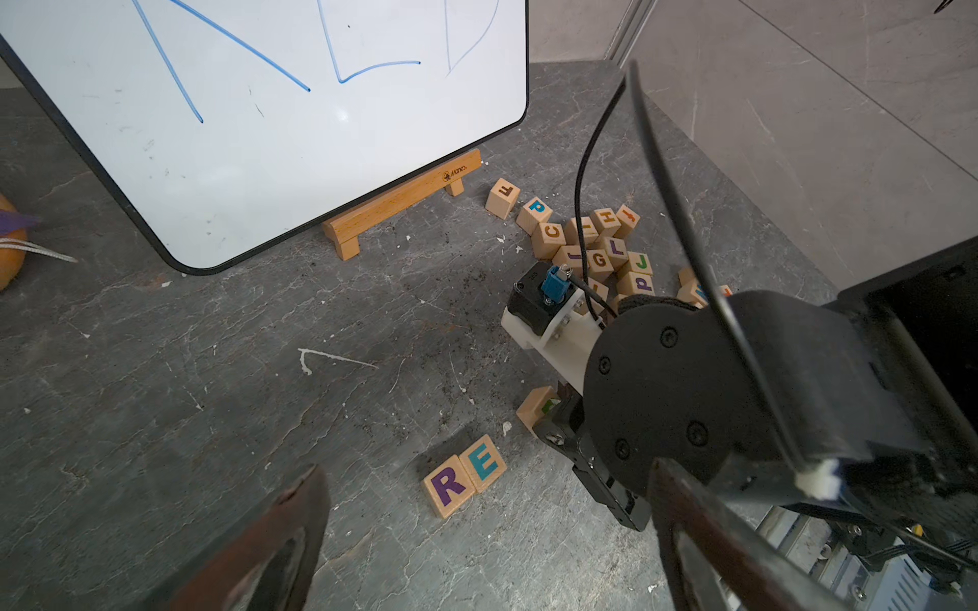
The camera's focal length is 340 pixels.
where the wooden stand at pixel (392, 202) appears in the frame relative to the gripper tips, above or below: Above
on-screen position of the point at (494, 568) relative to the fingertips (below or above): Below
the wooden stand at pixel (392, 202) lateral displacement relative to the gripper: Left: 9 centimetres
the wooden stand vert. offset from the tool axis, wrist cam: Up: 1 centimetre
